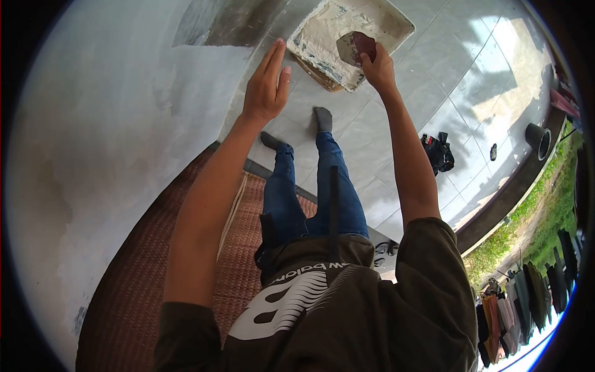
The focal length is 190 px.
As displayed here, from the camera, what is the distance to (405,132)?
0.30 meters

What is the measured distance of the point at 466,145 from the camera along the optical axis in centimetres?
107.2

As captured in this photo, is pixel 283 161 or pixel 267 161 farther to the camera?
pixel 267 161

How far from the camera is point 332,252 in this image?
0.42 meters

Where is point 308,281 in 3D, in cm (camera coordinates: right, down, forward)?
(1.9, 15.5, 29.9)

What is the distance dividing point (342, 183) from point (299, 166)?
754 millimetres

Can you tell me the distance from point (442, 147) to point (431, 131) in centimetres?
14.3

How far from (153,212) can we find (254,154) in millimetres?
778

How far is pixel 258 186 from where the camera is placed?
4.532 feet

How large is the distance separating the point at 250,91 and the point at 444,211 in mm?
1882

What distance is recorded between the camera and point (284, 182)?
0.84 m

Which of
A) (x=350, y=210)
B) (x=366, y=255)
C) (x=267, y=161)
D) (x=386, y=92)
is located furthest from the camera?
(x=267, y=161)

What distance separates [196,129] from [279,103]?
2.388 ft

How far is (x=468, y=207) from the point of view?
132.9 cm

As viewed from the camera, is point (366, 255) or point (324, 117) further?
point (324, 117)

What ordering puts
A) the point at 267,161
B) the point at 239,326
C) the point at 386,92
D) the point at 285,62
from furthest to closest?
the point at 267,161, the point at 285,62, the point at 386,92, the point at 239,326

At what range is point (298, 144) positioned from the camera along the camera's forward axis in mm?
1278

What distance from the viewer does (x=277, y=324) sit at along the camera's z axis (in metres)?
0.21

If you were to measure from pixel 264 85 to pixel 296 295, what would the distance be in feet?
1.12

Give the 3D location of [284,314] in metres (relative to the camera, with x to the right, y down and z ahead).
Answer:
(-0.018, 0.172, 0.225)

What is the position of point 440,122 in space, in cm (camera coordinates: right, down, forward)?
(102.3, -49.1, 101.0)

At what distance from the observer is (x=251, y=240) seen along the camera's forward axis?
1049 millimetres
